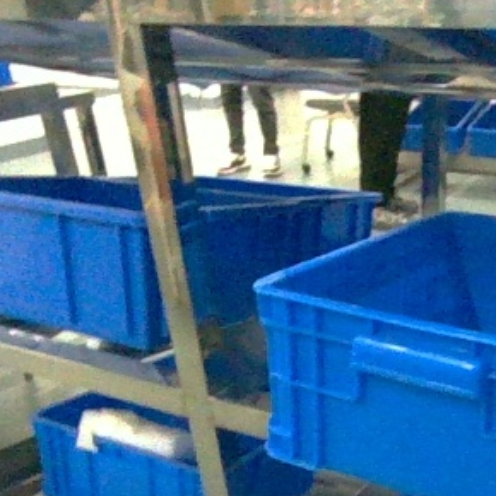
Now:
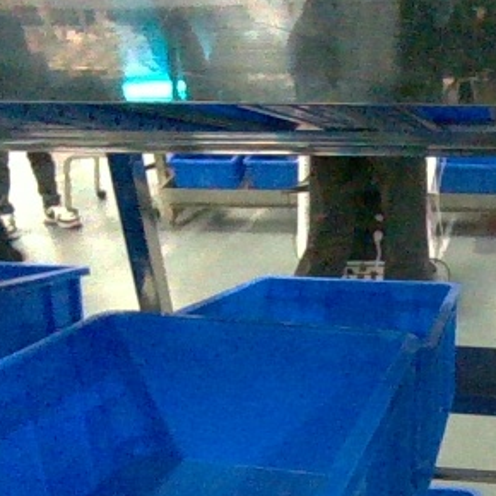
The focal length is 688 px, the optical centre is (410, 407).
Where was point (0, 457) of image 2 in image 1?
[388, 295]
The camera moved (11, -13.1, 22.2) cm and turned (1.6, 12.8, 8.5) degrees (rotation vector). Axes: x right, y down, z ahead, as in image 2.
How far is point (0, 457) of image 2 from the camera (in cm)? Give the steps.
Same point in image 1: (388, 295)
Lens distortion: small
Without the rotation = (388, 295) rotated by (-1.6, -12.8, -8.5) degrees = (216, 327)
Parallax in x = 216 - 0 = 216 px
Pixels from centre = 216 - 410 = -194 px
Depth = (focal length * move right - pixels from centre * move ahead) / parallax = (688 * 11 - (-194) * 22.2) / 216 = (7568 - (-4306.8)) / 216 = 11874.8 / 216 = 55.0 cm
